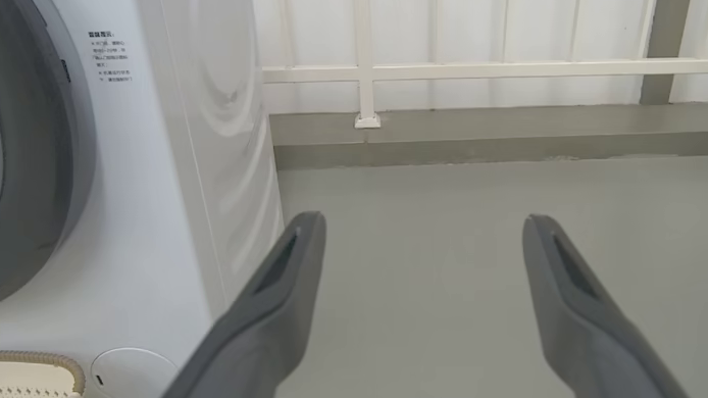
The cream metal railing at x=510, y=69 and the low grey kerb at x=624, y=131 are 0.351 meters apart.
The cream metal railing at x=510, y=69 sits 1.199 meters from the camera.
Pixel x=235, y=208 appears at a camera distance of 0.676 meters.
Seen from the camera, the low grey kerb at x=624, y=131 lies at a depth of 1.233 meters.
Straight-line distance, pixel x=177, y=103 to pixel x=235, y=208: 0.210 meters.
